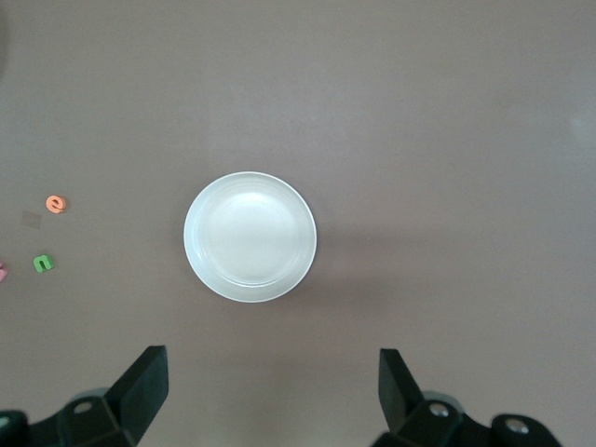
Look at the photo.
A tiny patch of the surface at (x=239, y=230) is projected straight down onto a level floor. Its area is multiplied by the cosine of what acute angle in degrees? 1
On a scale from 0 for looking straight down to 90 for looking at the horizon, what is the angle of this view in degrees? 8
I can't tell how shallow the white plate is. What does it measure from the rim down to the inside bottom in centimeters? 1.9
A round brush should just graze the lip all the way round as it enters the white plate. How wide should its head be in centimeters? 18.6
